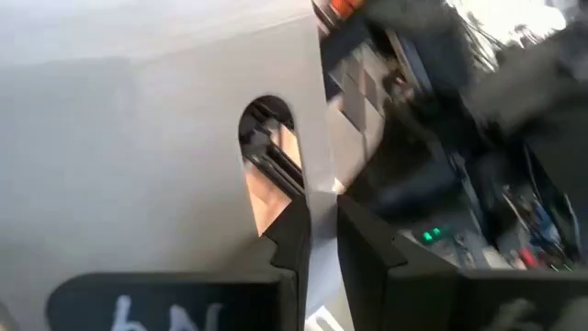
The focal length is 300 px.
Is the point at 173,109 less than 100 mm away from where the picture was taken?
yep
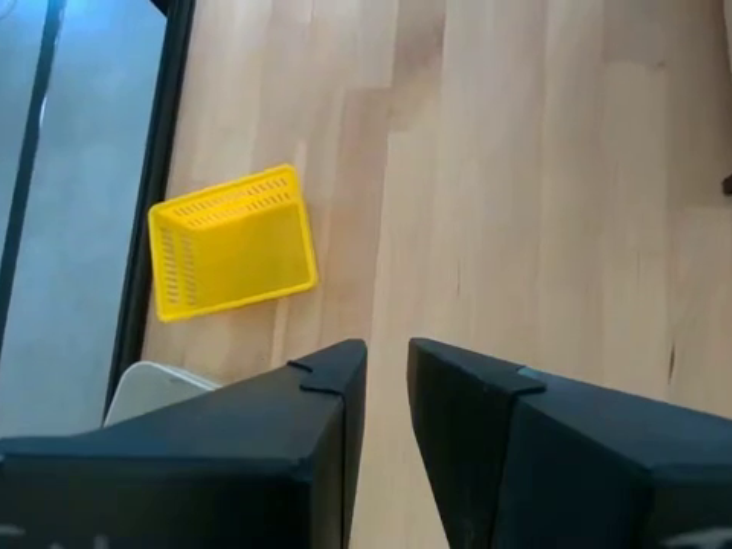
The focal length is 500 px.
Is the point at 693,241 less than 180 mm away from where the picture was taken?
nope
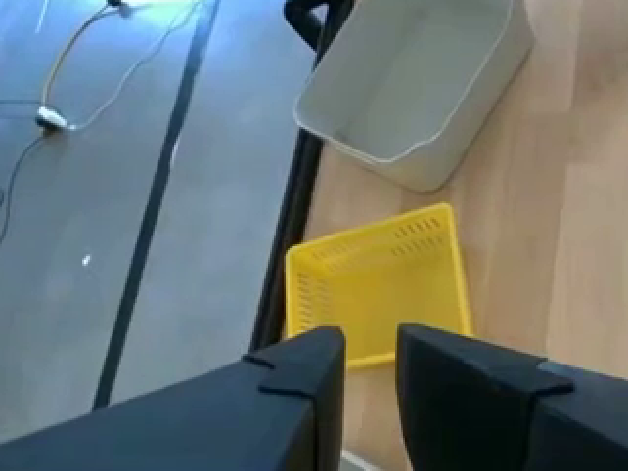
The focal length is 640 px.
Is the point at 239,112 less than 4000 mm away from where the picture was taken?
yep
